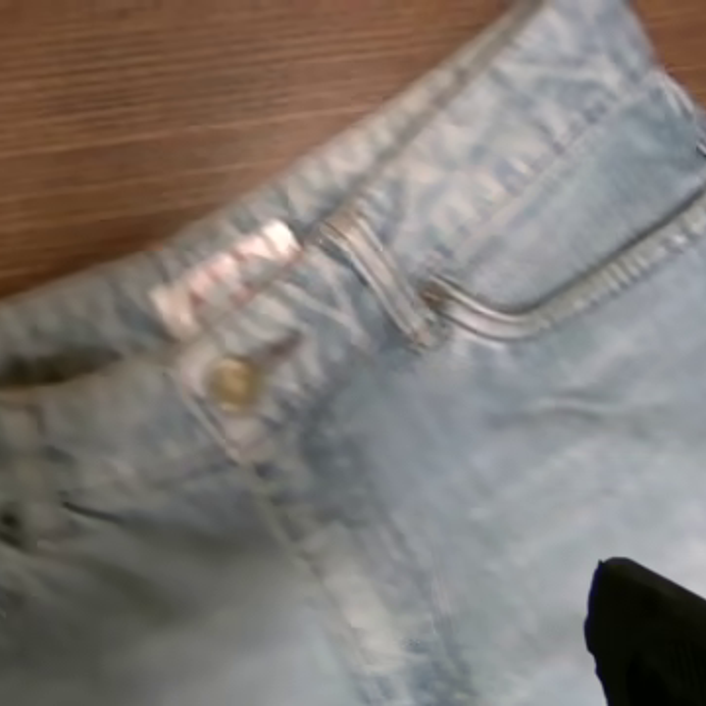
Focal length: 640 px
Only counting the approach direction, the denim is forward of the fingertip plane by 137 millimetres.
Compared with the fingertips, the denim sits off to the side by 106 millimetres to the right.
